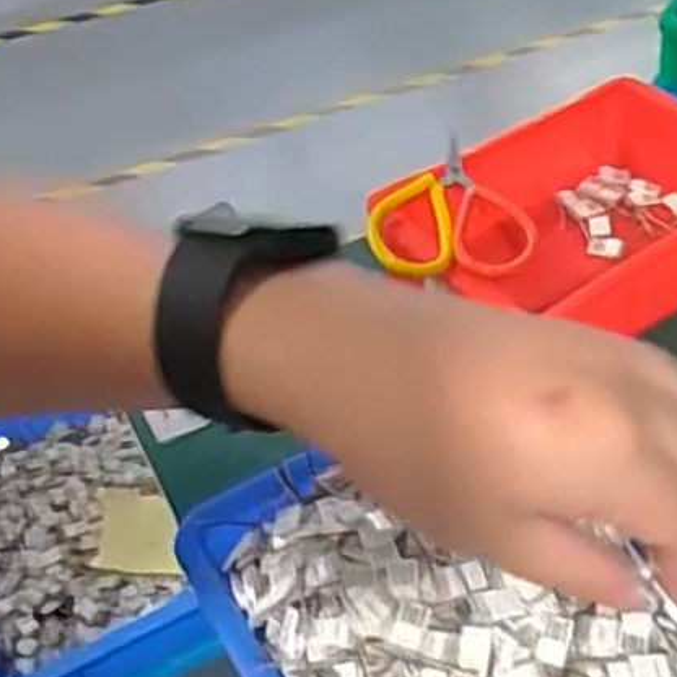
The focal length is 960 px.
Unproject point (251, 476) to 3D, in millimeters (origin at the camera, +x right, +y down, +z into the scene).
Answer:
(-35, 59, 417)

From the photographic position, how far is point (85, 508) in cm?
78.0

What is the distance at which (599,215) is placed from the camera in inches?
21.32

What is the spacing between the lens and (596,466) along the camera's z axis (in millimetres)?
251

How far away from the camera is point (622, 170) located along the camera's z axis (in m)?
0.564

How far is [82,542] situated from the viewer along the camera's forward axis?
2.502ft

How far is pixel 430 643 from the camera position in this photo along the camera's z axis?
0.350 metres

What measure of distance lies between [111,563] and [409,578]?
441 millimetres

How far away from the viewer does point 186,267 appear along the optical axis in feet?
0.904

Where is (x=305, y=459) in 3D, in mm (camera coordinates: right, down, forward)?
(-13, 53, 420)

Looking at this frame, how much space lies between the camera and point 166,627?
661 mm

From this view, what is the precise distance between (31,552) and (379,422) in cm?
56.7

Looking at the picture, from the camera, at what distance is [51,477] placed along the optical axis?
2.640ft

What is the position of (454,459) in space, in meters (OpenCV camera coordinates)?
(0.032, 0.033, 0.261)
